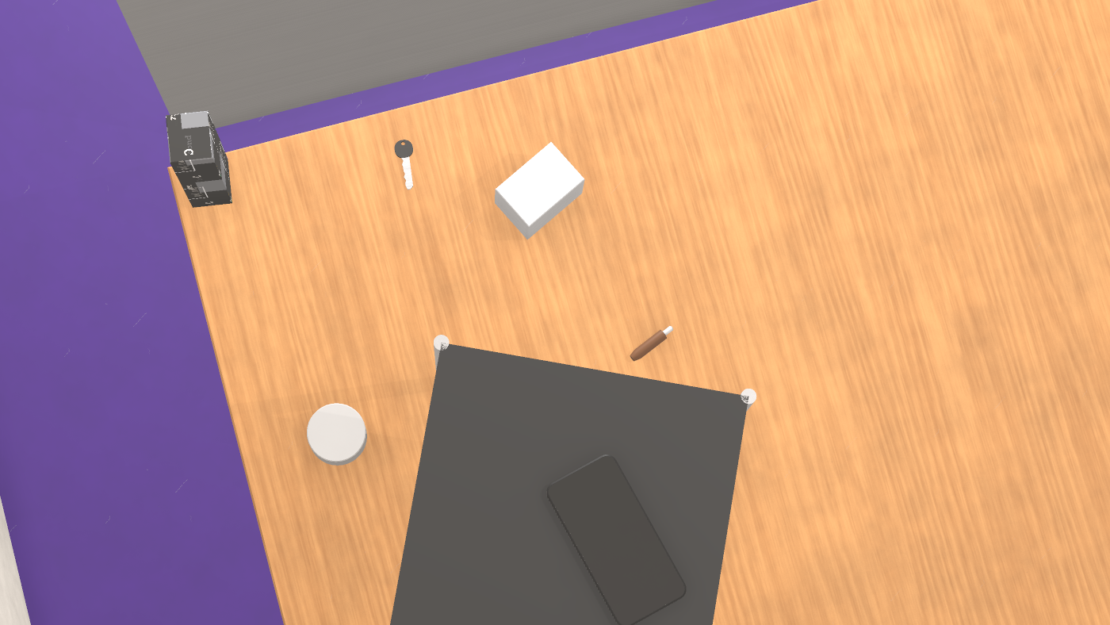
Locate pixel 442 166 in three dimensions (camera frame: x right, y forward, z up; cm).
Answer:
(-11.5, 253.9, 14.8)

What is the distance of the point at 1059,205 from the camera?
255.4 centimetres

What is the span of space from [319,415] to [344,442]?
1.45 inches

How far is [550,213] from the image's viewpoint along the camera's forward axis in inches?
98.35

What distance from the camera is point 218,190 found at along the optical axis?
246.4 cm

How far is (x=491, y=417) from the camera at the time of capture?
2250 millimetres

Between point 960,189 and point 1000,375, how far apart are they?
195 mm

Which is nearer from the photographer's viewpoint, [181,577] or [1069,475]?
[1069,475]

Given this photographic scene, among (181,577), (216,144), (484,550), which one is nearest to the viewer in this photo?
(484,550)

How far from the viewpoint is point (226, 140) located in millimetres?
3165

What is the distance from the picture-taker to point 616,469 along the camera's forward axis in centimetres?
223.7

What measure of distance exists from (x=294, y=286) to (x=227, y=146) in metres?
0.69

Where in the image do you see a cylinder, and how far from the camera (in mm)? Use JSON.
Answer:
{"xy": [337, 434], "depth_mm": 2456}

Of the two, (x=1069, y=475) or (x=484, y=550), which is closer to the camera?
(x=484, y=550)

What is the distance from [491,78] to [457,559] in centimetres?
109.5

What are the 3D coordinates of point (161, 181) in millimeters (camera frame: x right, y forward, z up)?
(-497, 3153, 166)

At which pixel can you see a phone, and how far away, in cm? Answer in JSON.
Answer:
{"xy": [616, 541], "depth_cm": 222.6}

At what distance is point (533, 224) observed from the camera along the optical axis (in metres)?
2.47

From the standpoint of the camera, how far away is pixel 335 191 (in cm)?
253.1
